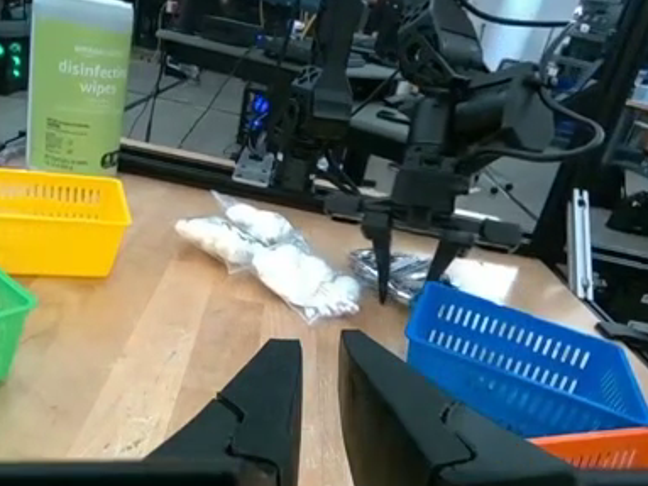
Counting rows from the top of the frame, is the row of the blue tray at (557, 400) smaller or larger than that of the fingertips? Larger.
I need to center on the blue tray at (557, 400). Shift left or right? Right.
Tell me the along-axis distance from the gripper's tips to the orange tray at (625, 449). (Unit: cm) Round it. 16 centimeters.
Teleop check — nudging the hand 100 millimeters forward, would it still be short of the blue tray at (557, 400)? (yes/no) Yes.
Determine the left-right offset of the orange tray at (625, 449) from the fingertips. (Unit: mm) Right 198 millimeters.
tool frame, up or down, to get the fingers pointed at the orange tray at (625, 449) Down.
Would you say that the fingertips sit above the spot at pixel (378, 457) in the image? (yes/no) Yes.
